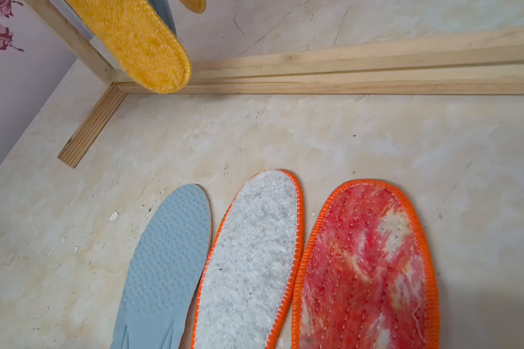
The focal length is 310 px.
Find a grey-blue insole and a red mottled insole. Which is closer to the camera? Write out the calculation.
Grey-blue insole: pixel (171, 252), depth ≈ 26.7 cm
Red mottled insole: pixel (365, 294), depth ≈ 17.4 cm
Comparison: 17.4 < 26.7
Closer: red mottled insole
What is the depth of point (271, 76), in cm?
28.6
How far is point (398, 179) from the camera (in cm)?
20.4
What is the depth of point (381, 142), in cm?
22.3
